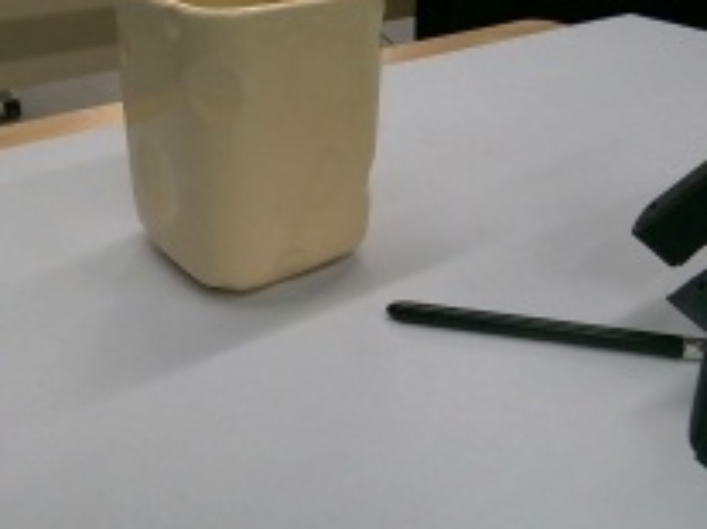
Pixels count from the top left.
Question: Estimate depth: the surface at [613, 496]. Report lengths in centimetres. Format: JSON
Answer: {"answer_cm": 21.3}

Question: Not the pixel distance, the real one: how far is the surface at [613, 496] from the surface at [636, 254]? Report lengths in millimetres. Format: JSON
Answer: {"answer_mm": 148}

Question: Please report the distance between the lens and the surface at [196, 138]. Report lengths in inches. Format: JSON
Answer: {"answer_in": 9.8}

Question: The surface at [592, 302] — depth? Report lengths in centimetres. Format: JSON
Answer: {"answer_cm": 29.9}

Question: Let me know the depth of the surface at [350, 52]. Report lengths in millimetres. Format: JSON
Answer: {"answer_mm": 260}

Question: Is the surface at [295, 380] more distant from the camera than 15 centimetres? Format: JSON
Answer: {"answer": true}

